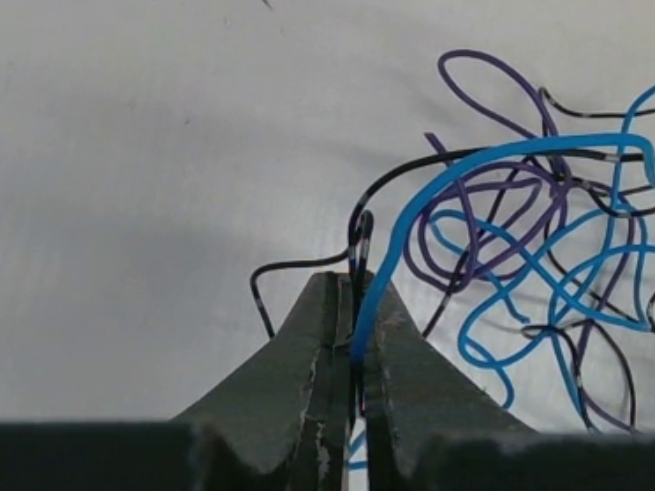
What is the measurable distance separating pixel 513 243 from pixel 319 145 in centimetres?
6.6

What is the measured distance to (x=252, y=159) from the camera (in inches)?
8.83

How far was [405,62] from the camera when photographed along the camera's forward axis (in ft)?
0.755

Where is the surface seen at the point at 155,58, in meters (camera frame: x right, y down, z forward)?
(-0.050, -0.054, 0.222)

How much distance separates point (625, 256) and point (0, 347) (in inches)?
7.31

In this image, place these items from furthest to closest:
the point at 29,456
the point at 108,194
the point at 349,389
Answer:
the point at 108,194 > the point at 349,389 > the point at 29,456

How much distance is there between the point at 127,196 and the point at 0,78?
0.049 m

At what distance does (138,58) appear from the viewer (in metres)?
0.221

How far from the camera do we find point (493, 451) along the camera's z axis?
0.034m

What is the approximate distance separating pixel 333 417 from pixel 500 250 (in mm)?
156

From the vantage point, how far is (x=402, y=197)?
22.9 cm

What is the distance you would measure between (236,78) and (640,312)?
0.471ft

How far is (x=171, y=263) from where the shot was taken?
8.70 inches

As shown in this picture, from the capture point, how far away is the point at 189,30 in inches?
8.79

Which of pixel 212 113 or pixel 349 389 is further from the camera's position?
pixel 212 113

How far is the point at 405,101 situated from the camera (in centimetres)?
23.0

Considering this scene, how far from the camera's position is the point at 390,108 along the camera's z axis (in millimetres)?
229

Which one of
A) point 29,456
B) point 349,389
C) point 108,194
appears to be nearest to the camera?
point 29,456

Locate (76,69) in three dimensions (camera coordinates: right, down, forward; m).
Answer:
(-0.072, -0.051, 0.220)

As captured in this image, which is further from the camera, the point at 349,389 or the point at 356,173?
the point at 356,173

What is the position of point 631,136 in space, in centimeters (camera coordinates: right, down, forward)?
(9.7, -3.5, 23.6)
